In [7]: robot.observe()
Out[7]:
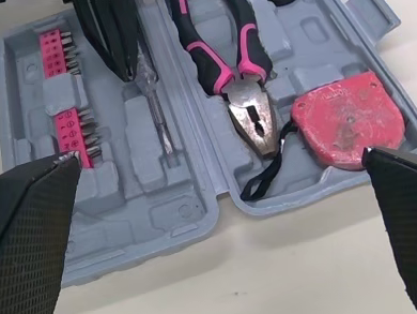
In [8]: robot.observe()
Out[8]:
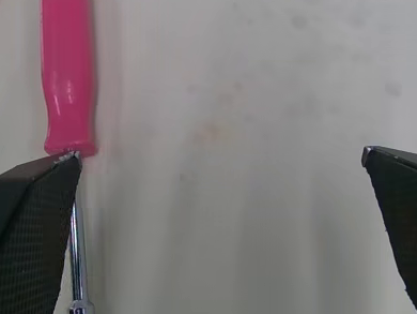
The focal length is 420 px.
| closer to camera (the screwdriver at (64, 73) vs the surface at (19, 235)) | surface at (19, 235) |
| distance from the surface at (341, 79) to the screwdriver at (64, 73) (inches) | 4.3 |
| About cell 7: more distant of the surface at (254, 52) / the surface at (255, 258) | surface at (254, 52) |
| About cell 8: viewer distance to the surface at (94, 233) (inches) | 6.0 |
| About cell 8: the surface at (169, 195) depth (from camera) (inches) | 6.2 |
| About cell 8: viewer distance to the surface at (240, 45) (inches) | 6.9 |
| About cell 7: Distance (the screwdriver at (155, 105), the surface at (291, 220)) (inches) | 4.3 |
